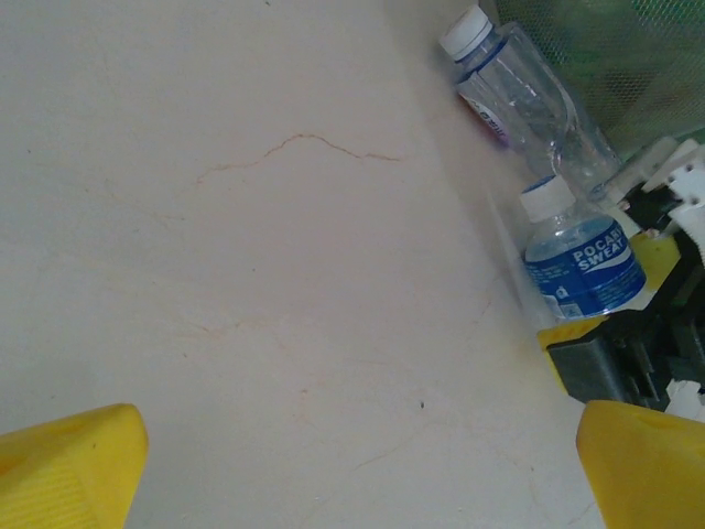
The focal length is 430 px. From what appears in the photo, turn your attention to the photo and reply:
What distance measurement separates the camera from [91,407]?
0.148 meters

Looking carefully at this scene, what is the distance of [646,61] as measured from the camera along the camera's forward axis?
291mm

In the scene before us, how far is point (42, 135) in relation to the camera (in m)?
0.159

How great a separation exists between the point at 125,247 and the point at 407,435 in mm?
158

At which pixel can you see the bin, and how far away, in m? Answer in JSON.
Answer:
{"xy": [627, 44], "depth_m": 0.290}

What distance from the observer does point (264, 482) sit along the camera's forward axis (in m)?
0.175

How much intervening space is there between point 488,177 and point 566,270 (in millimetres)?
84

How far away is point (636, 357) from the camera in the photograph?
213mm

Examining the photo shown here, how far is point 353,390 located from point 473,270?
0.119 meters

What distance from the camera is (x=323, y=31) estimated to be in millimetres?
254

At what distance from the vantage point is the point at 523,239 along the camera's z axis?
1.047ft

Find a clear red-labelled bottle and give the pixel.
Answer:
[518, 94]

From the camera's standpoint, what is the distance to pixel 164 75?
0.192 metres

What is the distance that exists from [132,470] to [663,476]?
0.327 feet

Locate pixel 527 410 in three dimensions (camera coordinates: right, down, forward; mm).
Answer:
(111, 94, 276)

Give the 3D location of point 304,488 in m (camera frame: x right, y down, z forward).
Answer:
(-0.021, 0.096, 0.183)

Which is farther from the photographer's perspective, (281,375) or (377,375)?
(377,375)

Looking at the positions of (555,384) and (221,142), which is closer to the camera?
(221,142)

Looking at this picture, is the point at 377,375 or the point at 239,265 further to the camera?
the point at 377,375
